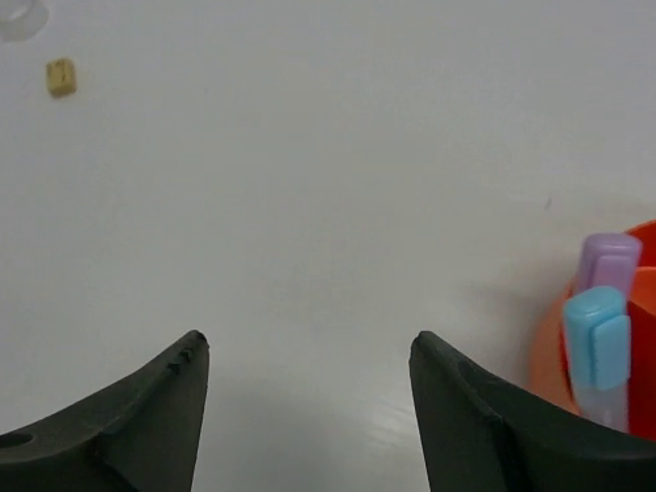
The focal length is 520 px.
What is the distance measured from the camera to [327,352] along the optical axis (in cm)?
35.1

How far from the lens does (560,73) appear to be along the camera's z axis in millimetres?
409

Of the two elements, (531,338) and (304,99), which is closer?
(531,338)

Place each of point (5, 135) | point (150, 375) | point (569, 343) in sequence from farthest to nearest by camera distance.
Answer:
point (5, 135)
point (569, 343)
point (150, 375)

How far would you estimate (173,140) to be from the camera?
434 millimetres

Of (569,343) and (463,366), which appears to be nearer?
(463,366)

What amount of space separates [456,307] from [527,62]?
8.31 inches

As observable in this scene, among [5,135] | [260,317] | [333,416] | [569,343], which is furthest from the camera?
[5,135]

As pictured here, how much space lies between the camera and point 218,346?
1.188 feet

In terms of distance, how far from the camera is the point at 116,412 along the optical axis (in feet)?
0.281

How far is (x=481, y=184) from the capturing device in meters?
0.383

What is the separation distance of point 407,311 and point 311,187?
0.121 m

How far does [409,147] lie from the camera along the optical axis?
1.319ft

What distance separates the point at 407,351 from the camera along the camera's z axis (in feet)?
1.128

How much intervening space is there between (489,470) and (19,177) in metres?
0.474

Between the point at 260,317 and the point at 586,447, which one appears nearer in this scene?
the point at 586,447

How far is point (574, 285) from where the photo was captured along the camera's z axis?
250 millimetres

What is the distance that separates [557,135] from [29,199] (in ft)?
1.403

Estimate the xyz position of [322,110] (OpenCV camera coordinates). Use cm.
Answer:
(-0.5, -11.0, 42.6)

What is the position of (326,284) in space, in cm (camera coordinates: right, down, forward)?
(-0.2, 2.7, 36.9)

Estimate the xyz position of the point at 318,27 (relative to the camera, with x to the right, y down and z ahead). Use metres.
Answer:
(-0.009, -0.191, 0.459)

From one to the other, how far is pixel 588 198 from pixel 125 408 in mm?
360

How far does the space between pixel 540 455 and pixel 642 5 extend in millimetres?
476
